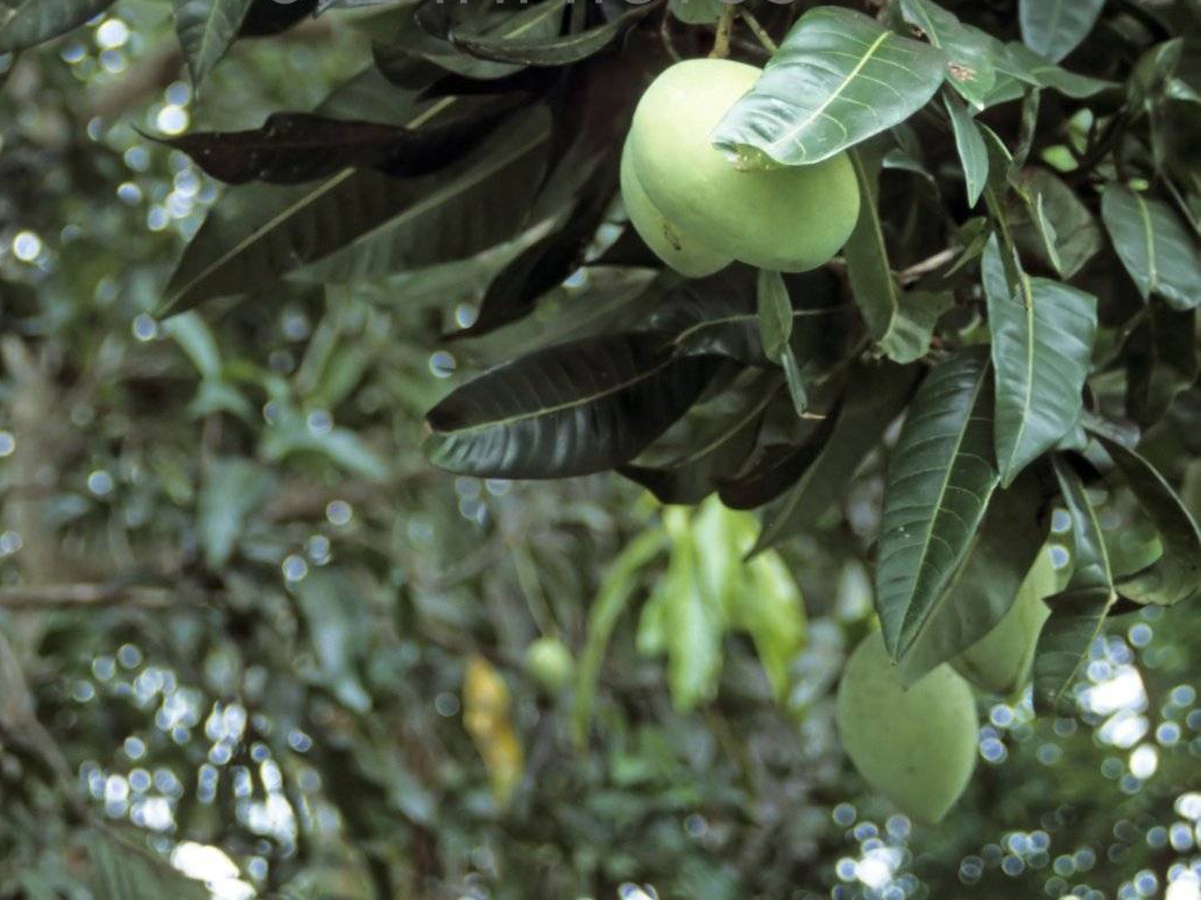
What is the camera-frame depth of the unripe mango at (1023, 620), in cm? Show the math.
Edges: (1055, 564), (966, 679)
Actual span across the view ~ 5.7 cm
Span in pixels = sqrt((1055 - 966)**2 + (679 - 564)**2) = 145 px
Focal length ~ 4910 px
Distance from the camera = focal length * actual span / span in pixels = 4910 * 5.7 / 145 = 193.0 cm
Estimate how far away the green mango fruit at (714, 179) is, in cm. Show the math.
Edges: (624, 173), (856, 173)
Actual span across the view ~ 8.1 cm
Span in pixels = 856 - 624 = 232 px
Distance from the camera = focal length * actual span / span in pixels = 4910 * 8.1 / 232 = 171.4 cm
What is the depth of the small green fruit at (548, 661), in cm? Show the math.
Edges: (550, 636), (550, 693)
Actual span across the view ~ 5.2 cm
Span in pixels = 693 - 636 = 57 px
Distance from the camera = focal length * actual span / span in pixels = 4910 * 5.2 / 57 = 447.9 cm
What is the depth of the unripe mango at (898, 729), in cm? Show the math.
Edges: (872, 632), (935, 824)
Actual span across the view ~ 8.3 cm
Span in pixels = sqrt((935 - 872)**2 + (824 - 632)**2) = 202 px
Distance from the camera = focal length * actual span / span in pixels = 4910 * 8.3 / 202 = 201.7 cm
